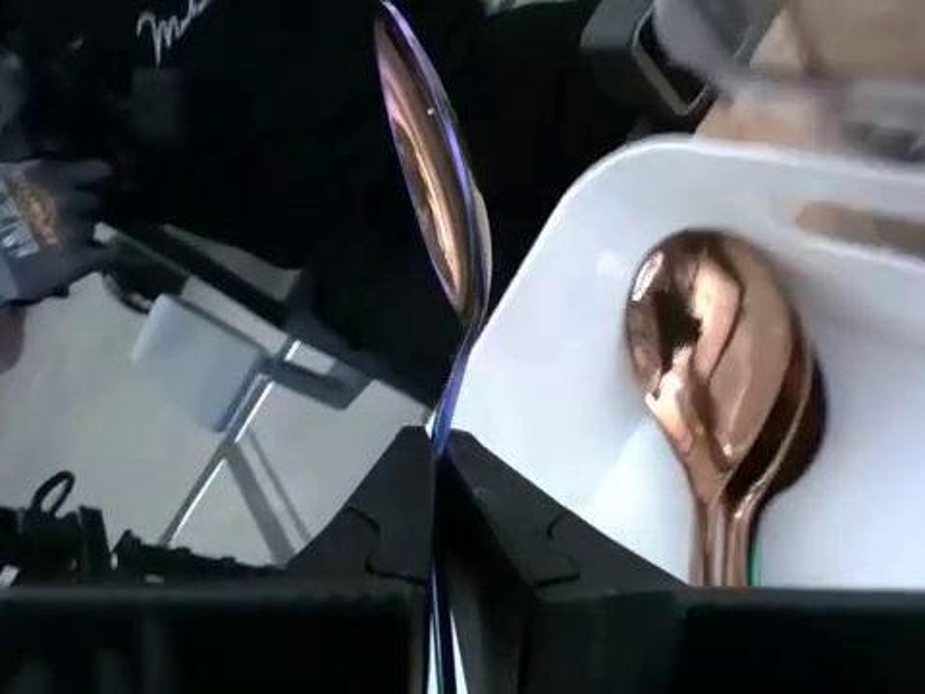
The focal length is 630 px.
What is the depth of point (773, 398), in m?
0.155
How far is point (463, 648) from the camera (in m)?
0.085
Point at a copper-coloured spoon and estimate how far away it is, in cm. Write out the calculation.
Location: (727, 394)
Opposite edges: (686, 231), (763, 506)
Size in the image = √((763 − 686)² + (506 − 231)²) = 286 px
Physical size ≈ 7.6 cm
Distance from the camera = focal length × physical size ÷ size in the image = 630 × 7.6 ÷ 286 = 16.7 cm
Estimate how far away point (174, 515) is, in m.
2.031
